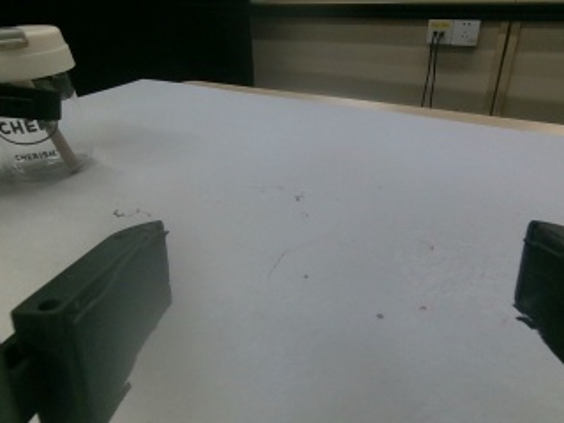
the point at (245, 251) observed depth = 9.2 inches
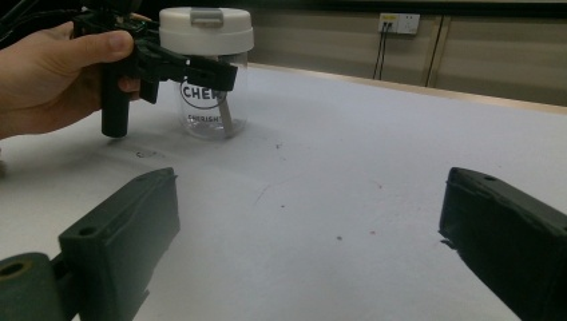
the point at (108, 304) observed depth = 2.4 inches
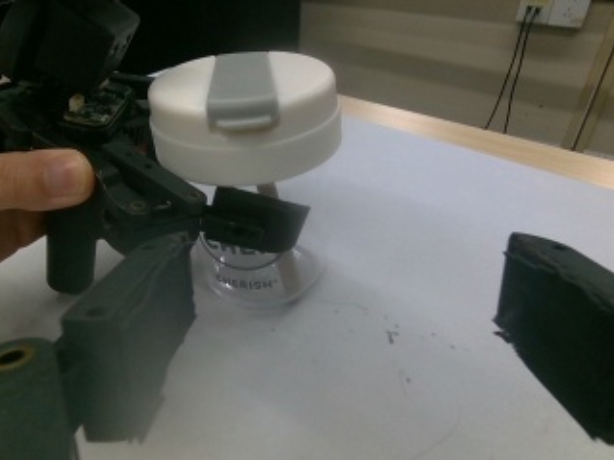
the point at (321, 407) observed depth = 7.0 inches
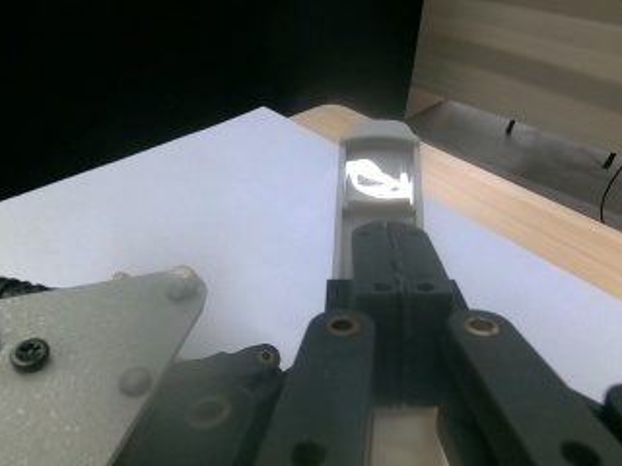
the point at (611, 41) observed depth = 40.1 inches
